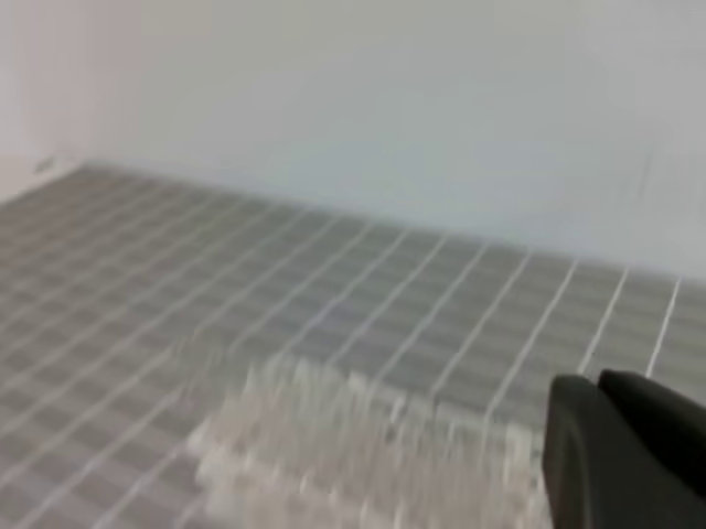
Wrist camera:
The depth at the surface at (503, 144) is 680 mm.
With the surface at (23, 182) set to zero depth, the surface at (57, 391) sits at -418 mm.
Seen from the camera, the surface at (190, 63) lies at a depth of 842 mm.
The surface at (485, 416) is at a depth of 513 mm.
